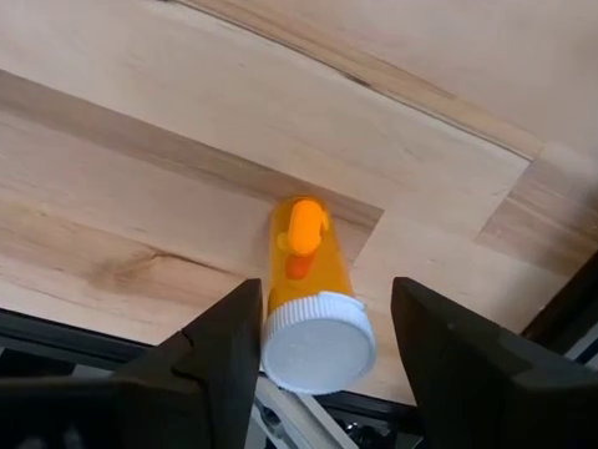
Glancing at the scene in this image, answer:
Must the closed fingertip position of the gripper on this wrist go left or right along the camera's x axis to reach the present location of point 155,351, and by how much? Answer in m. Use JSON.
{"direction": "left", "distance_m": 0.033}

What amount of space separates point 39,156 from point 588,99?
0.177 m

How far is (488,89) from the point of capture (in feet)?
0.411

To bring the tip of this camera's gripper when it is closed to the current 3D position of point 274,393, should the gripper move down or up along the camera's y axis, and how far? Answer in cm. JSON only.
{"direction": "down", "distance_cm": 5.8}

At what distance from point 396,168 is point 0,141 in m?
0.127

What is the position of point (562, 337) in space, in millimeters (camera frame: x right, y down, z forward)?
(107, 46, 164)

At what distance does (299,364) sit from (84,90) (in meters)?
0.099

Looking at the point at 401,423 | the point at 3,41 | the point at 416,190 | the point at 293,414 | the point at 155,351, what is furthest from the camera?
the point at 401,423

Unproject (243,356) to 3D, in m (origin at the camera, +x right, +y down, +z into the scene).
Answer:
(-0.011, 0.025, 0.077)

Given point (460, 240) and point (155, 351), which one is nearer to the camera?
point (155, 351)

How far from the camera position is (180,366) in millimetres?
60

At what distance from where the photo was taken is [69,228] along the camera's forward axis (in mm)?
142

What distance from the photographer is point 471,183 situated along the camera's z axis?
142mm

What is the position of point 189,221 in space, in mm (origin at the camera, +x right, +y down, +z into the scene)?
(-39, -1, 143)

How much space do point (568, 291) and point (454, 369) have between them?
0.126 metres

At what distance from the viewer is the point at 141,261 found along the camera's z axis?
15.0cm

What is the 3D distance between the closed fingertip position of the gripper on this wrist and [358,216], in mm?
44

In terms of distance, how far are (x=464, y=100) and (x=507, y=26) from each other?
0.074ft

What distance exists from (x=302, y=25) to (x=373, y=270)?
91mm

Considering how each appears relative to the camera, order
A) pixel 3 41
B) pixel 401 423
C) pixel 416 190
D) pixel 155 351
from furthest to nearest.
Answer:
pixel 401 423, pixel 416 190, pixel 3 41, pixel 155 351

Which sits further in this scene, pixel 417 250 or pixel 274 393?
pixel 274 393

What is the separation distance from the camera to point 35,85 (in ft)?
0.382

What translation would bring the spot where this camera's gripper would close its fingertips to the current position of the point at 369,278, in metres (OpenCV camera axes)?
(0.018, 0.003, 0.052)

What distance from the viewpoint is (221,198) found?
13.9 centimetres

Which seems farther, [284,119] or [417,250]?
[417,250]

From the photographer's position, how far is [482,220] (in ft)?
0.494

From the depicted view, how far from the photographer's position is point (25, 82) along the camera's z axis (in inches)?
4.56
